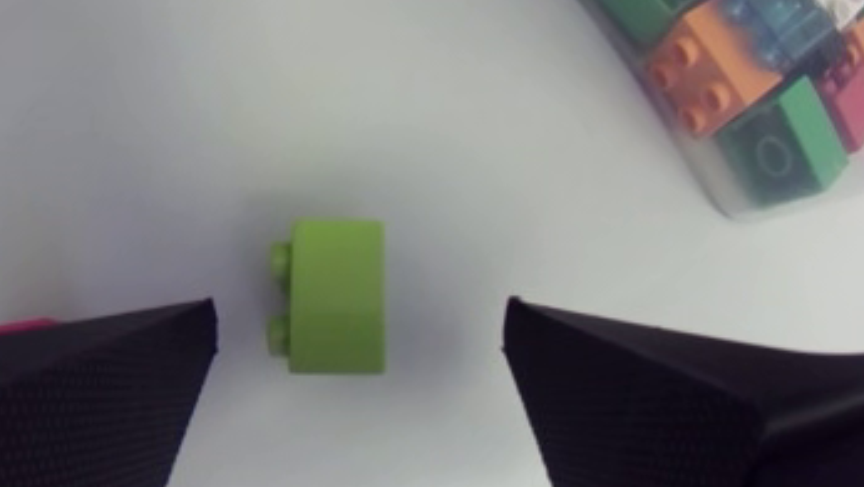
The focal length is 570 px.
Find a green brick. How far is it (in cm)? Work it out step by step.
Location: (336, 296)
Endpoints: (326, 219), (326, 373)
Apparent span = 373 − 219 = 154 px
True span ≈ 3.1 cm
Depth = focal length × true span ÷ apparent span = 570 × 3.1 ÷ 154 = 11.5 cm
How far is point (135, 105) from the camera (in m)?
0.156
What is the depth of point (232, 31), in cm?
16.6
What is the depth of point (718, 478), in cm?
4.5
